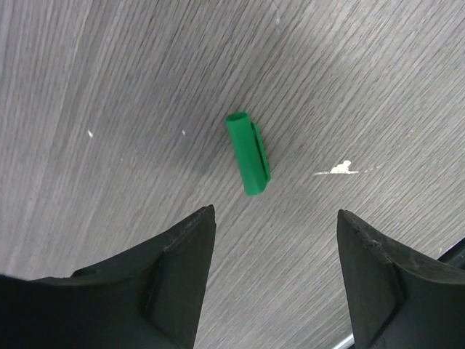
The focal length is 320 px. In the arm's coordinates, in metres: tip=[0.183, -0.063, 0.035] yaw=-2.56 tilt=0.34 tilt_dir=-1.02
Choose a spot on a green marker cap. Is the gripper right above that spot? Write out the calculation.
Green marker cap: at (245, 134)
Going straight down, the gripper lands at: (275, 185)
Offset right in the image ≈ -0.014 m
Offset up in the image ≈ 0.034 m
Image right, in the arm's axes = (cos(yaw), sin(yaw)) = (cos(-2.56), sin(-2.56)) = (-0.836, -0.549)
Image up, in the arm's axes = (-sin(yaw), cos(yaw)) = (0.549, -0.836)
Move = offset right × image right + offset up × image up = -0.014 × (-0.836, -0.549) + 0.034 × (0.549, -0.836) = (0.030, -0.021) m
Target = tip + move = (0.183, -0.063) + (0.030, -0.021) = (0.213, -0.084) m
Length of the move = √(0.030² + (-0.021)²) = 0.037 m
Lined up (within 0.02 m)? 0.037 ≥ 0.02, so no
